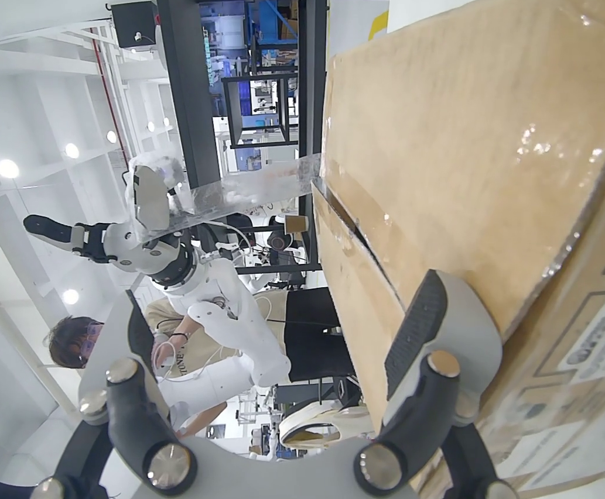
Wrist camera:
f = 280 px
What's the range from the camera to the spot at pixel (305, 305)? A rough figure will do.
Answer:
94 centimetres
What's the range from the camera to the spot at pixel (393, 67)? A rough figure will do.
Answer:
14 centimetres
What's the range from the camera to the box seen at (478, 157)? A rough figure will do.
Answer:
9 centimetres
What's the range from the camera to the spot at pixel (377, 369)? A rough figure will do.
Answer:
18 centimetres
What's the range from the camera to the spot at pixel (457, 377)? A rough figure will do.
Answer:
7 centimetres
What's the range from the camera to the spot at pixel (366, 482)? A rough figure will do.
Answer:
5 centimetres
